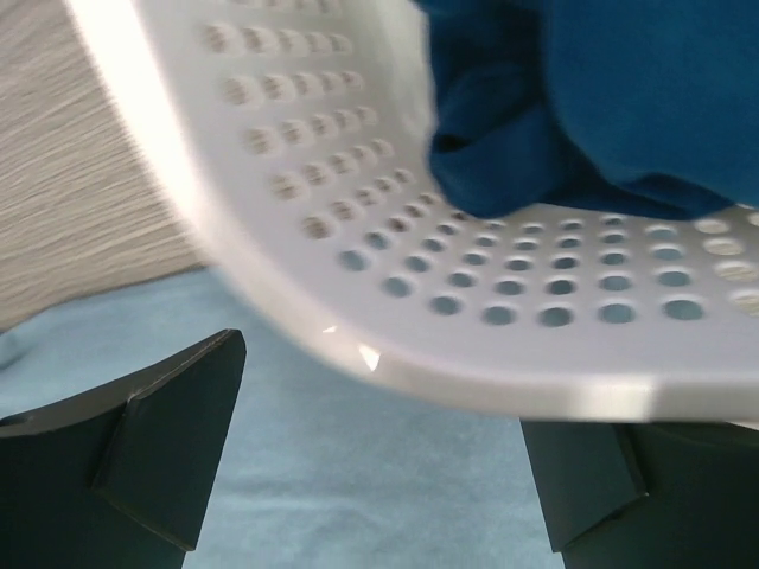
(1) I need to know whether the cloth @ (344, 473) is less than 9.2 inches from the hand's fingertips. Reply YES or NO.
Solution: YES
(2) What direction, left or right, puts the gripper in line with the white perforated plastic basket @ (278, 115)?
Solution: left
(3) How far forward must the end effector still travel before its fingertips draw even with the white perforated plastic basket?
Solution: 1.1 inches
